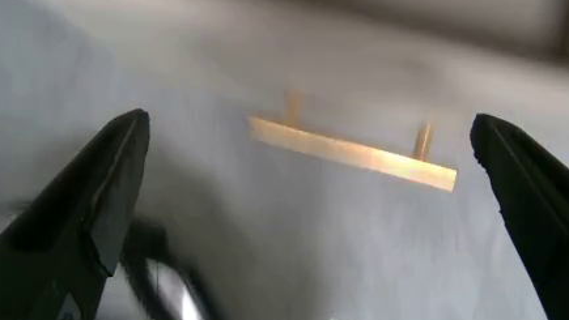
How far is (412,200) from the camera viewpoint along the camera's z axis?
0.70m

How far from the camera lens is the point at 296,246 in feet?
2.35

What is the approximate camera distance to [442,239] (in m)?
0.69

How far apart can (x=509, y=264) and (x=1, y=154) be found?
88.2 cm

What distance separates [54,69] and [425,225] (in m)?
0.69

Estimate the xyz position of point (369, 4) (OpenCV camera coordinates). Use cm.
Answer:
(7.3, -13.4, 36.1)

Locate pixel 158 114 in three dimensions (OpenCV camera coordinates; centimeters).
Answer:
(-21.8, -8.0, 74.0)

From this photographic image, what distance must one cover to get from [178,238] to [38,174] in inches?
11.02

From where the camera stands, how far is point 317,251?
2.314 feet

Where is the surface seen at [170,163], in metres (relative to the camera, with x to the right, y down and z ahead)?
(-0.196, 0.006, 0.739)

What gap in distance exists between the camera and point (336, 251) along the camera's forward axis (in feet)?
2.30

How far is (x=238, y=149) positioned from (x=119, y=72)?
25.5cm

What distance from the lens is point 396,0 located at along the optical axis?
354 mm

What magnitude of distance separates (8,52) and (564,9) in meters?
0.84

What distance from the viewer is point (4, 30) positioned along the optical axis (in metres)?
0.76

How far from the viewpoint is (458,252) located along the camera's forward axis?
689mm

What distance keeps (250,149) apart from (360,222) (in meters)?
0.22

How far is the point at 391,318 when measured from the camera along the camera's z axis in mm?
704
